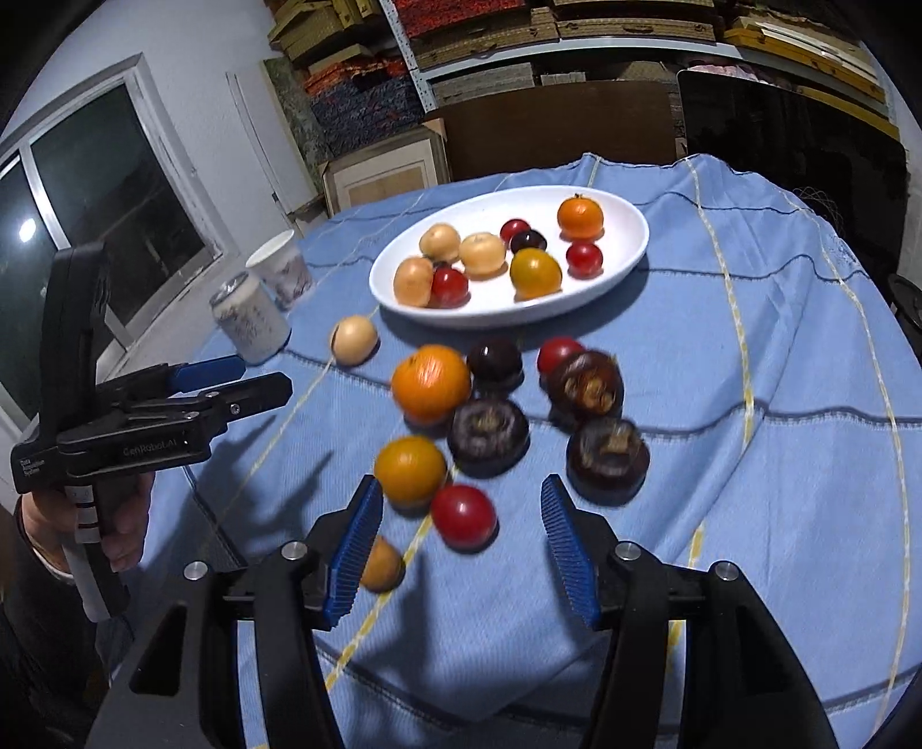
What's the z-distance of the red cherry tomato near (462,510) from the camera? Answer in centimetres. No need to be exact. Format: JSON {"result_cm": 15}
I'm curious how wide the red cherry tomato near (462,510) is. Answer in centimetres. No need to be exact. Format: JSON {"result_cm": 3}
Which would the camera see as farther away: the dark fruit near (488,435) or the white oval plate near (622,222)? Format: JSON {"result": "white oval plate"}
